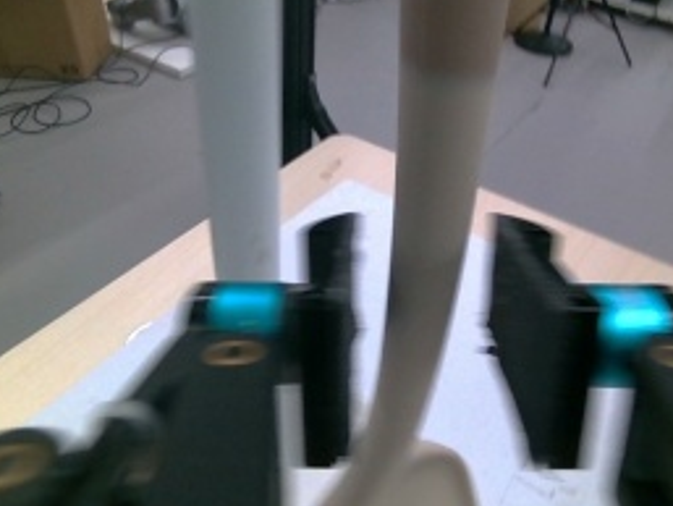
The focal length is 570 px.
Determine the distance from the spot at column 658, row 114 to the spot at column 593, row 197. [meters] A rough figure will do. 0.77 meters
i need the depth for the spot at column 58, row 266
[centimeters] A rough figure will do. 137 centimeters
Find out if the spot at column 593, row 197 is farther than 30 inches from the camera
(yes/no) yes
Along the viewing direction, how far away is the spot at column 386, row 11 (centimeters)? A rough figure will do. 280 centimeters
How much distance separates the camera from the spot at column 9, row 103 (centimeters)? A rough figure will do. 191 centimeters
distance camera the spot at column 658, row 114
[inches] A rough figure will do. 85 inches
